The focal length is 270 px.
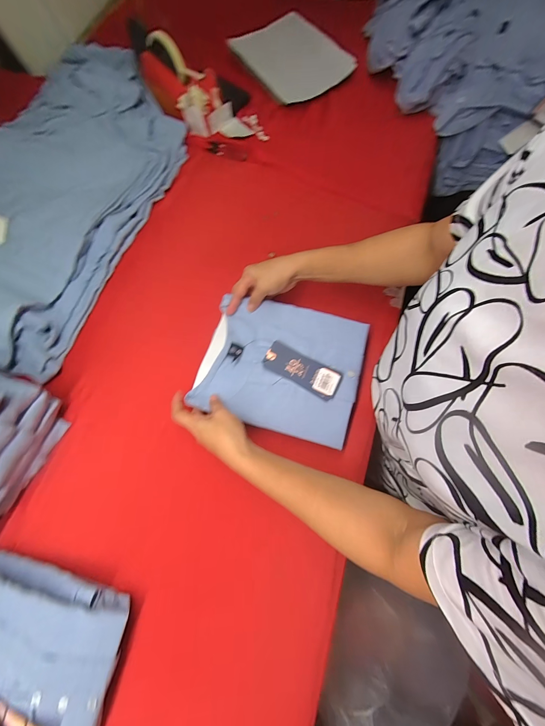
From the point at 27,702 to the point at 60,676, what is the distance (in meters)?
0.044

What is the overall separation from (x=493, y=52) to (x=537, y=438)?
2.519 ft

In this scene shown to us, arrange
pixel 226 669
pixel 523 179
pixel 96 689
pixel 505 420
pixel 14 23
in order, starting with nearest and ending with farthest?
pixel 505 420 < pixel 523 179 < pixel 96 689 < pixel 226 669 < pixel 14 23

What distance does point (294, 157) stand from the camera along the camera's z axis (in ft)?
1.841

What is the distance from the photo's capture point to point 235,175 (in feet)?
1.927

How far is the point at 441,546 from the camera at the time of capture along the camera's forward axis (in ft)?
0.717

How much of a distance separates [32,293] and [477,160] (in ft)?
3.196

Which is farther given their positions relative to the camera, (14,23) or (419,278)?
(14,23)

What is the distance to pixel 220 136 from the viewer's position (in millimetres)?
602

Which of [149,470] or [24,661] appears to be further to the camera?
[149,470]

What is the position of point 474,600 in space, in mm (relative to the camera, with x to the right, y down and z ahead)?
(139, 163, 184)

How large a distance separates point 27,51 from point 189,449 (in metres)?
1.185

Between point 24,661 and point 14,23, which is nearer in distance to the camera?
point 24,661

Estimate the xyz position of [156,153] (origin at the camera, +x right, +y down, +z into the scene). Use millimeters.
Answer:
(-244, -442, 563)

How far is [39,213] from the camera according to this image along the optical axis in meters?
0.519

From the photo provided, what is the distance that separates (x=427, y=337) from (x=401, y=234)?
7.62 inches

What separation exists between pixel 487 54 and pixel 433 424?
2.457 feet

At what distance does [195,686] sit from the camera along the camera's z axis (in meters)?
0.411

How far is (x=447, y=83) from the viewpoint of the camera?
0.533 metres

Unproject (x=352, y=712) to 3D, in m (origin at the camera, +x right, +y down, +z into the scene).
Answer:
(0.135, 0.593, 0.453)

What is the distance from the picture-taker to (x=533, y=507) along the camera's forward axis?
15.3cm

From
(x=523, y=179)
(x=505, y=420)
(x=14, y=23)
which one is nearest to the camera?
(x=505, y=420)

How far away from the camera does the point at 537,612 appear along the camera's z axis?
0.147 metres
